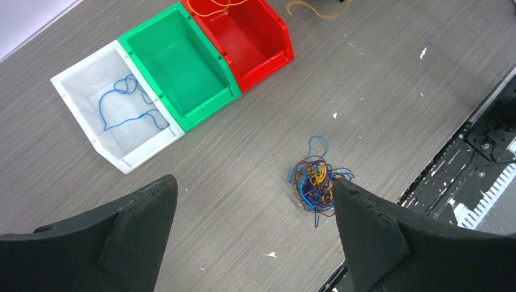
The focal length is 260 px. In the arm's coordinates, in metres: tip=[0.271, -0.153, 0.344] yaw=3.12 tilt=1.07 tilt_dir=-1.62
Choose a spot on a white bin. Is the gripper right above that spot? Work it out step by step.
White bin: at (128, 143)
Spot straight below the gripper: (249, 193)
Gap right in the image ≈ -0.219 m
Gap up in the image ≈ 0.089 m
Image right, in the arm's axes = (cos(yaw), sin(yaw)) = (cos(3.12), sin(3.12)) = (-1.000, 0.022)
Image up, in the arm's axes = (-sin(yaw), cos(yaw)) = (-0.022, -1.000)
Move = gap right · image right + gap up · image up = -0.219 · (-1.000, 0.022) + 0.089 · (-0.022, -1.000) = (0.217, -0.094) m
New position = tip + move = (0.271, -0.153) + (0.217, -0.094) = (0.488, -0.247) m
Distance to move = √(0.217² + (-0.094)²) = 0.236 m
Lined up (within 0.02 m)? 0.236 ≥ 0.02, so no
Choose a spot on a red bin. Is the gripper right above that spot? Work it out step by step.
Red bin: at (246, 31)
Spot straight below the gripper: (249, 193)
Gap right in the image ≈ -0.007 m
Gap up in the image ≈ 0.315 m
Image right, in the arm's axes = (cos(yaw), sin(yaw)) = (cos(3.12), sin(3.12)) = (-1.000, 0.022)
Image up, in the arm's axes = (-sin(yaw), cos(yaw)) = (-0.022, -1.000)
Move = gap right · image right + gap up · image up = -0.007 · (-1.000, 0.022) + 0.315 · (-0.022, -1.000) = (0.000, -0.315) m
New position = tip + move = (0.271, -0.153) + (0.000, -0.315) = (0.271, -0.468) m
Distance to move = √(0.000² + (-0.315)²) = 0.315 m
Lined up (within 0.02 m)? 0.315 ≥ 0.02, so no
